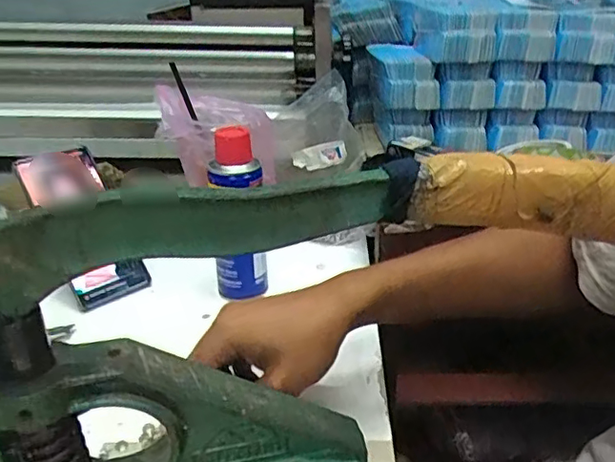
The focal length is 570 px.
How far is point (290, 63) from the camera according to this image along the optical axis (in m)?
0.797

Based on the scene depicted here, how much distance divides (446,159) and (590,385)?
95.9 cm

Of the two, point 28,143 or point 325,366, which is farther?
point 28,143

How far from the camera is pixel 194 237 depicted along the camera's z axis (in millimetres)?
231

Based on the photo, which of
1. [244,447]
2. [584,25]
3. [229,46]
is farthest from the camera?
[229,46]

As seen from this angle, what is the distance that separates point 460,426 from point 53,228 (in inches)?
40.20

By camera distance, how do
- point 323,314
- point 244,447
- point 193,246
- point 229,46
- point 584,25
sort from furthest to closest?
1. point 229,46
2. point 584,25
3. point 323,314
4. point 244,447
5. point 193,246

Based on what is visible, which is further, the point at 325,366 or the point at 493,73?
the point at 493,73

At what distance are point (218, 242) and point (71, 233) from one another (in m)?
0.055

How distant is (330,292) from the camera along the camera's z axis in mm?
405

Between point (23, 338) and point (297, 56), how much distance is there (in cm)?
62.1

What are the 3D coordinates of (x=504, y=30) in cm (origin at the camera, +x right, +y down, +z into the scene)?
(24.2, -24.7, 68.8)

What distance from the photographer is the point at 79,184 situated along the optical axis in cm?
62.2

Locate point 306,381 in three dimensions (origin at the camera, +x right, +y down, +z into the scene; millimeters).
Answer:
(0, 102, 388)

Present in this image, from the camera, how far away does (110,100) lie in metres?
0.879

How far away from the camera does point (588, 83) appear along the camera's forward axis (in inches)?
27.82

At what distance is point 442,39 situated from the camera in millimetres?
679

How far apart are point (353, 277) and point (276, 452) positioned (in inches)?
5.80

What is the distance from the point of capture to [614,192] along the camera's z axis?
0.264m

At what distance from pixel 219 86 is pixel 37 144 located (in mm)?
257

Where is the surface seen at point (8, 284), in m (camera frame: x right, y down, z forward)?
(-0.112, 0.020, 0.222)

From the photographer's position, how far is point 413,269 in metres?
0.406

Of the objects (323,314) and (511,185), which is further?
(323,314)
